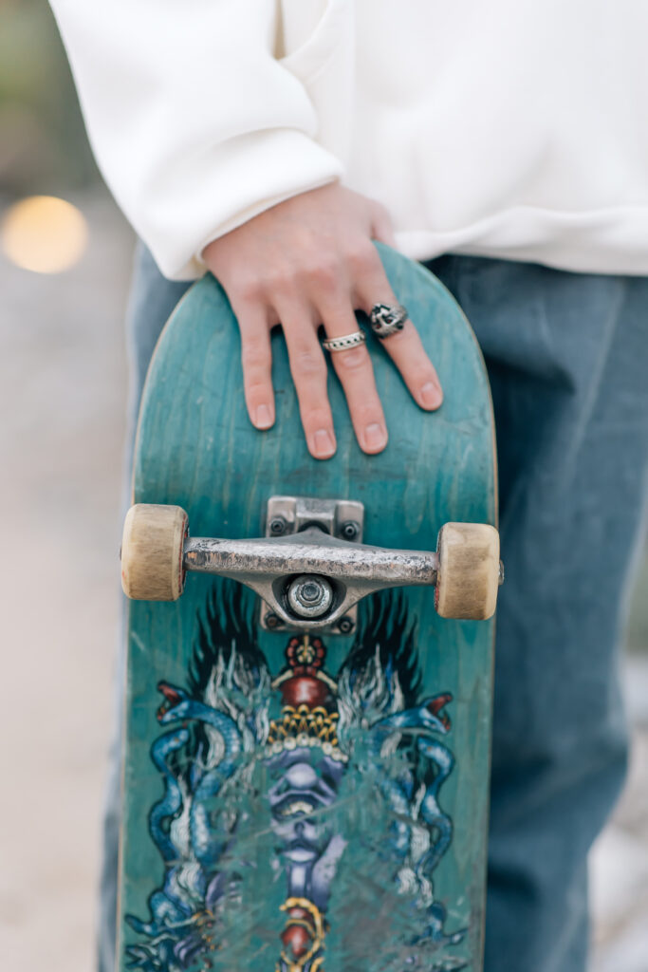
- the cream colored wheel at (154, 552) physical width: 3.3 cm
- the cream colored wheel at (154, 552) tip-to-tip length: 5.1 cm
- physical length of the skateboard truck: 20.7 cm
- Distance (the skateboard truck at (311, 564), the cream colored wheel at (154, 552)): 8.5 cm
